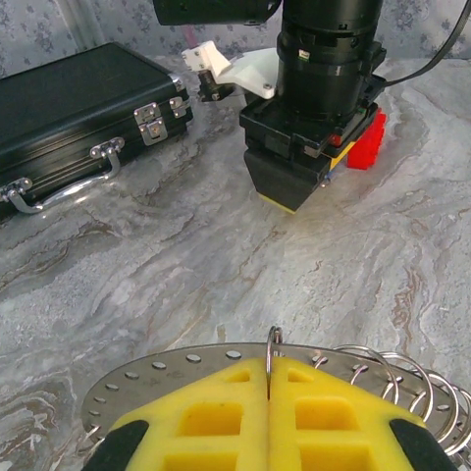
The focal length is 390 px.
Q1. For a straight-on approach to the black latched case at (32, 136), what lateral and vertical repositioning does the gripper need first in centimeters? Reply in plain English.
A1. The planar move that aligns the end effector with the black latched case at (32, 136) is 21.3 cm left and 0.3 cm up.

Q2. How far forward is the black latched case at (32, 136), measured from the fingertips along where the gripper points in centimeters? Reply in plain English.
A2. Ignoring sideways offset, the black latched case at (32, 136) is ahead of the fingertips along the tool axis by 28.3 cm.

